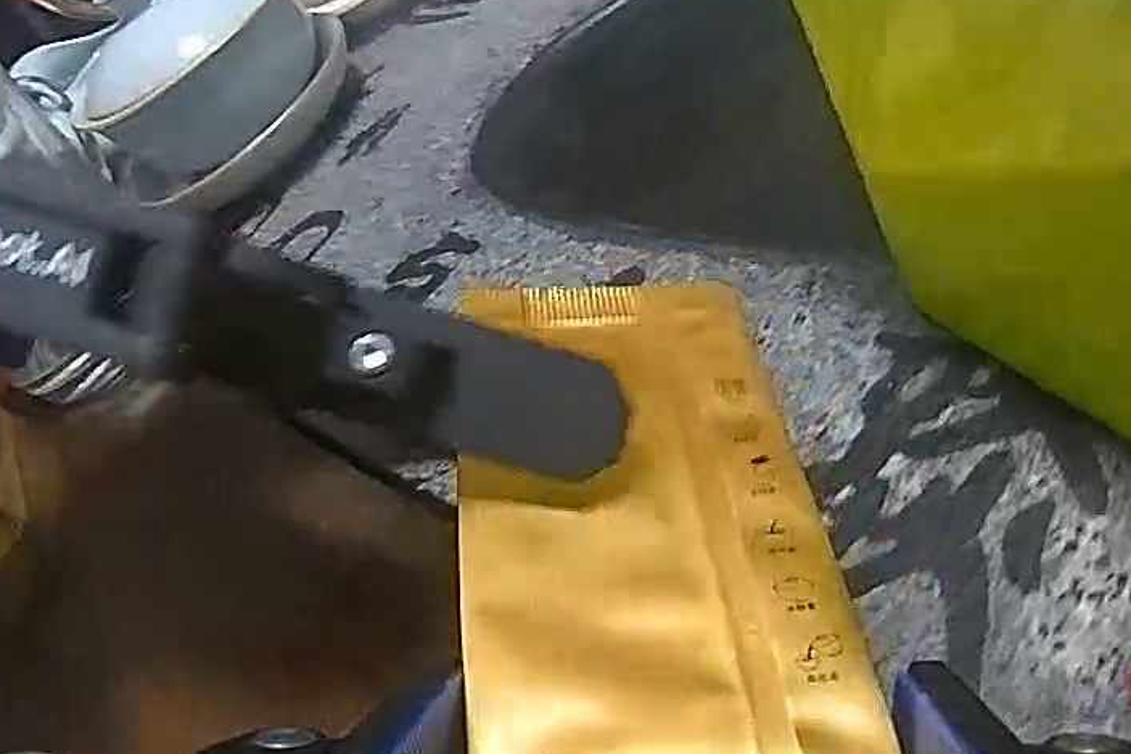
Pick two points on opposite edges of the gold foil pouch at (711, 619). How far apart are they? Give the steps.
Actual span ≈ 4.4 cm
Opposite edges: (459, 653), (852, 601)
Span in pixels = √((852 - 459)² + (653 - 601)²) = 396 px
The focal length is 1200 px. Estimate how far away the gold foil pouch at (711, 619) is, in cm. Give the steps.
Distance from the camera = focal length · actual span / span in pixels = 1200 · 4.4 / 396 = 13.3 cm
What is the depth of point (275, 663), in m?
0.23
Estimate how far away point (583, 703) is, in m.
0.12
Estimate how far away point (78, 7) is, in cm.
46.2
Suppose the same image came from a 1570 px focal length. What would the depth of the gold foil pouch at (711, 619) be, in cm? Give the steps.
Distance from the camera = focal length · actual span / span in pixels = 1570 · 4.4 / 396 = 17.4 cm
